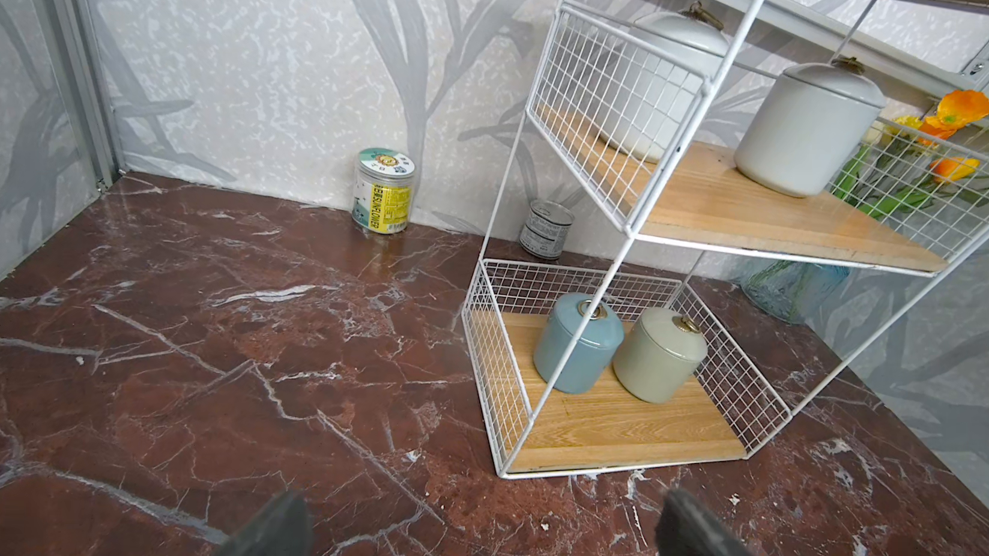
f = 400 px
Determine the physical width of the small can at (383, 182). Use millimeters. 79 mm.
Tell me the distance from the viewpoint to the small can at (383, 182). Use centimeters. 53.2 cm.
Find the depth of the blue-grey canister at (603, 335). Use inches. 15.6 in.
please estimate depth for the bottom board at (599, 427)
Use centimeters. 41.6 cm.
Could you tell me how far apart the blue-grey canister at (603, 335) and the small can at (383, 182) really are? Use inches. 13.0 in.
